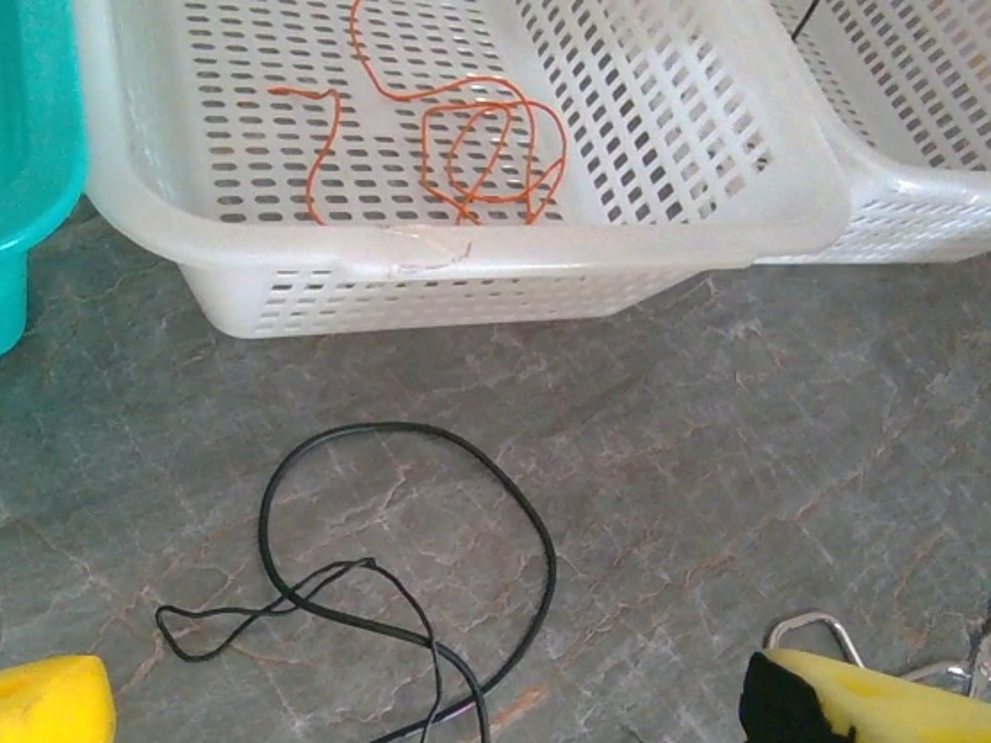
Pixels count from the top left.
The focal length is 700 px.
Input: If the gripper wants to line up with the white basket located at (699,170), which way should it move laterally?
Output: right
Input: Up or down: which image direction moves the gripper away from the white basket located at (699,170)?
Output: down
